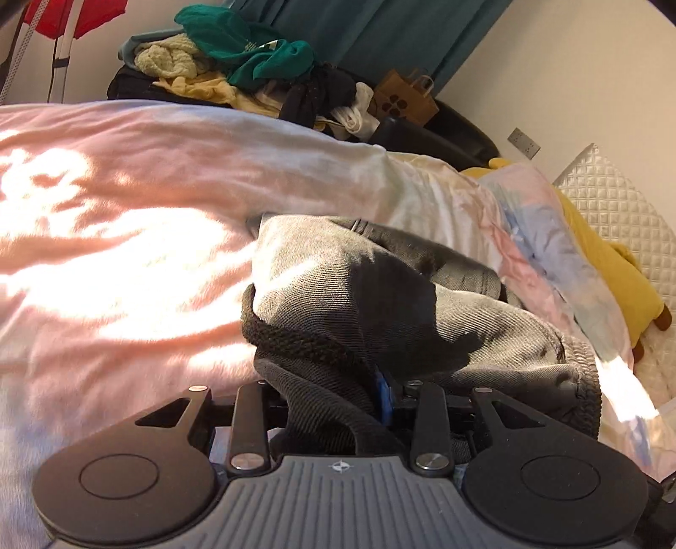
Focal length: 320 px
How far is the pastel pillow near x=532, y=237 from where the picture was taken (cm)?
72.9 cm.
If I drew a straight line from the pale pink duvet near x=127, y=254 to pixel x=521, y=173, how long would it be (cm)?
106.1 cm.
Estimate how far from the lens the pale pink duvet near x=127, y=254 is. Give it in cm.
19.4 cm.
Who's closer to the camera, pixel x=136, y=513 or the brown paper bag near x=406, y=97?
Pixel x=136, y=513.
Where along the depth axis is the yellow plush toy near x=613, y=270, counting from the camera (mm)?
725 mm.
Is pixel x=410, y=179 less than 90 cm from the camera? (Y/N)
Y.
